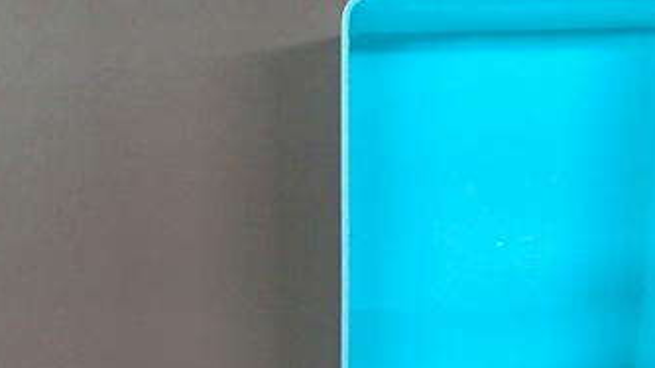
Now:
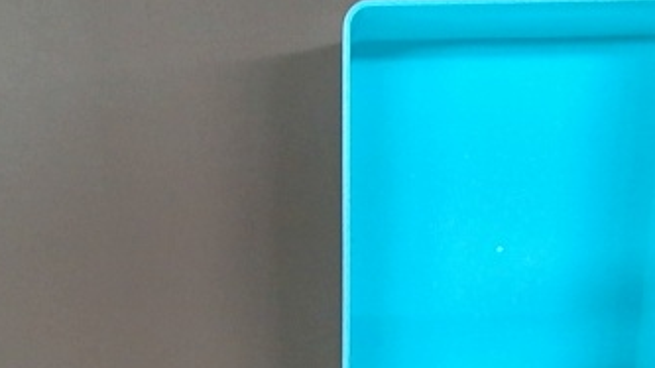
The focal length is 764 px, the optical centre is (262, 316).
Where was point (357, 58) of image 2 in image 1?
[355, 51]
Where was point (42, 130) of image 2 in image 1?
[39, 125]
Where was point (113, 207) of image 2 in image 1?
[110, 202]
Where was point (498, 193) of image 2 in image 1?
[498, 187]
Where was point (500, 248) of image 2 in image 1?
[500, 243]
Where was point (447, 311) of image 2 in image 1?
[447, 306]
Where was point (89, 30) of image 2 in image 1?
[86, 23]
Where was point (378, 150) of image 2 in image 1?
[377, 144]
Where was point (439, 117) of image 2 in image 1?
[439, 110]
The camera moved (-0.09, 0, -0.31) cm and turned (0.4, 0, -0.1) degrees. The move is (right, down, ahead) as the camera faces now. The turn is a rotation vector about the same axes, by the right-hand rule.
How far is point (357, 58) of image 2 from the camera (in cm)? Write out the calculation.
In image 1: (355, 51)
Lens distortion: small
With the camera's turn undone = (355, 51) rotated by (-0.4, 0, 0.1) degrees = (355, 57)
Parallax in x = 355 - 357 = -2 px, too small to triangulate
Depth ≈ 52.5 cm
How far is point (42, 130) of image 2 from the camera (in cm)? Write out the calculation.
In image 1: (39, 125)
Lens distortion: small
With the camera's turn undone = (39, 125) rotated by (-0.4, 0, 0.1) degrees = (40, 130)
Parallax in x = 40 - 42 = -2 px, too small to triangulate
Depth ≈ 54.4 cm
